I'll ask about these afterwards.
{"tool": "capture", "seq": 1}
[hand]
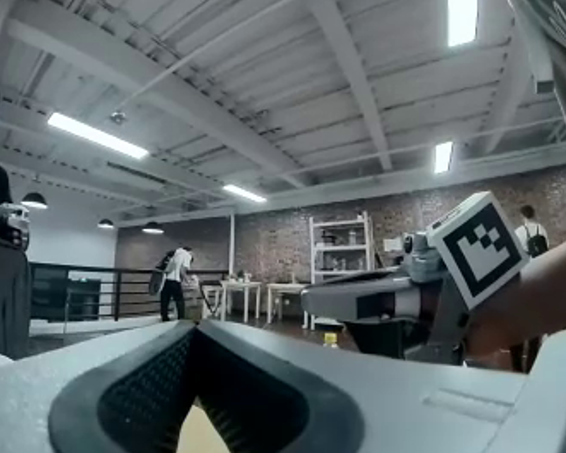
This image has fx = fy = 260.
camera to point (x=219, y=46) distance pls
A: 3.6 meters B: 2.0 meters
B: 2.0 meters
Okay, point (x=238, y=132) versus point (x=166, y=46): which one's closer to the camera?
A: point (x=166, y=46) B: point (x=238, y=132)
A: point (x=166, y=46)
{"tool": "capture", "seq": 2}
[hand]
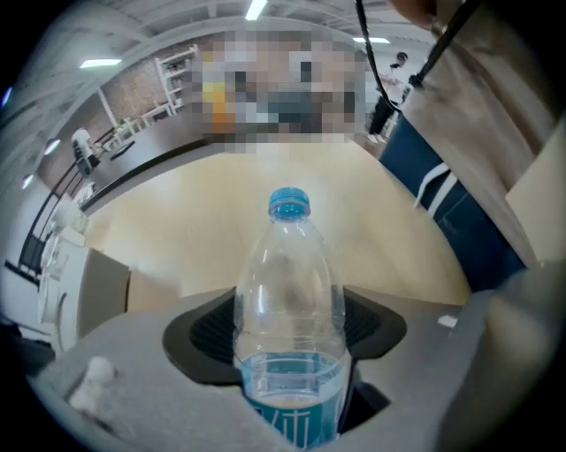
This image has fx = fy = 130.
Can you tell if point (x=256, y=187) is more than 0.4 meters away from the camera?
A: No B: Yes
A: No
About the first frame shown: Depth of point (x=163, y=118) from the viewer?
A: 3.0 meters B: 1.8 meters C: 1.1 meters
A: 3.0 meters
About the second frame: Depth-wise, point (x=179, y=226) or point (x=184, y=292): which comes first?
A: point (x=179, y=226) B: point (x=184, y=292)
B: point (x=184, y=292)
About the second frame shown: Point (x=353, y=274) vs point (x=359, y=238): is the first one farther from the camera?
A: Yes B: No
B: No
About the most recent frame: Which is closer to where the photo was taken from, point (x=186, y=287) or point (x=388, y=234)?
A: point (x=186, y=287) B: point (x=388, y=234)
A: point (x=186, y=287)
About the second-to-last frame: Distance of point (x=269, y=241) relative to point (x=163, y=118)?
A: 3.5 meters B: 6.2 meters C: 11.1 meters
A: 3.5 meters
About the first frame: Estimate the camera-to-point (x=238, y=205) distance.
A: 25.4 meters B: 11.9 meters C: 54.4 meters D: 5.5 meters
D: 5.5 meters
